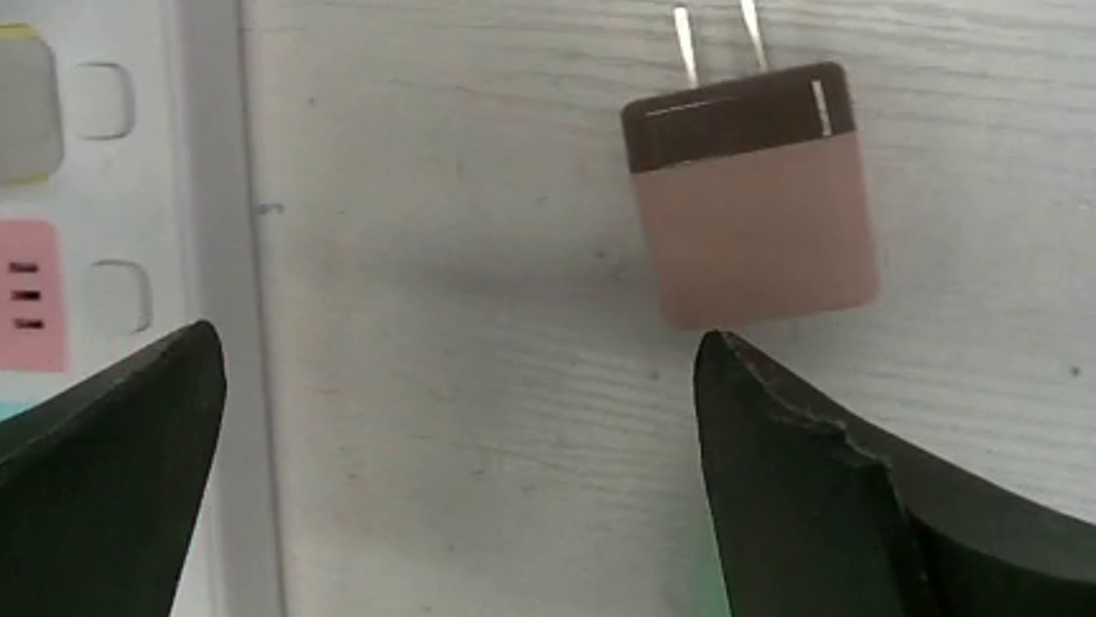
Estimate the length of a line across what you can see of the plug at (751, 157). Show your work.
True size ~ 4.0 cm
Edge pixels: (632, 176), (856, 141)
Apparent size = sqrt((856 - 632)**2 + (176 - 141)**2) = 227 px
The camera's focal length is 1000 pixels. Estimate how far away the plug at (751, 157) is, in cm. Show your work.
Distance = focal length * true size / apparent size = 1000 * 4.0 / 227 = 17.6 cm
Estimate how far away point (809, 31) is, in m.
0.199
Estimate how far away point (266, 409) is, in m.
0.241
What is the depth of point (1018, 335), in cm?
19.7
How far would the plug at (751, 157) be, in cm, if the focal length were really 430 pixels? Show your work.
Distance = focal length * true size / apparent size = 430 * 4.0 / 227 = 7.6 cm
